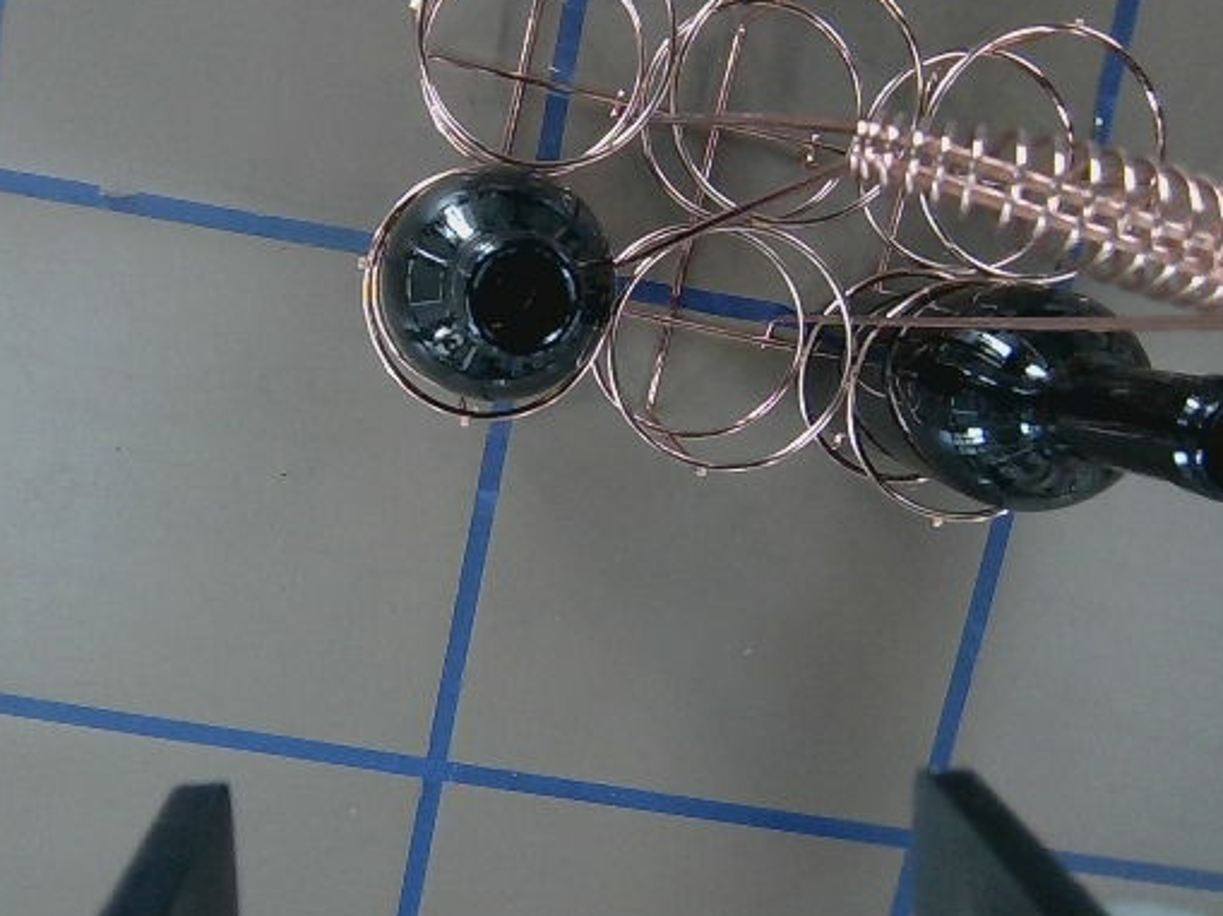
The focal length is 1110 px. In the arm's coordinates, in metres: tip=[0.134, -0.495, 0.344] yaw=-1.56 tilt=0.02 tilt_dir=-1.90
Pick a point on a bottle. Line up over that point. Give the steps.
Bottle: at (496, 287)
Going straight down, the gripper lands at: (497, 442)
Error right in the picture: about -0.007 m
Error up in the picture: about 0.072 m
Picture right, in the arm's axes = (cos(yaw), sin(yaw)) = (cos(-1.56), sin(-1.56)) = (0.011, -1.000)
Picture up, in the arm's axes = (-sin(yaw), cos(yaw)) = (1.000, 0.011)
Move = error right * picture right + error up * picture up = -0.007 * (0.011, -1.000) + 0.072 * (1.000, 0.011) = (0.072, 0.008) m
New position = tip + move = (0.134, -0.495) + (0.072, 0.008) = (0.206, -0.487) m
Length of the move = sqrt(0.072^2 + 0.008^2) = 0.072 m
Already lined up (within 0.02 m)? 0.072 >= 0.02, so no
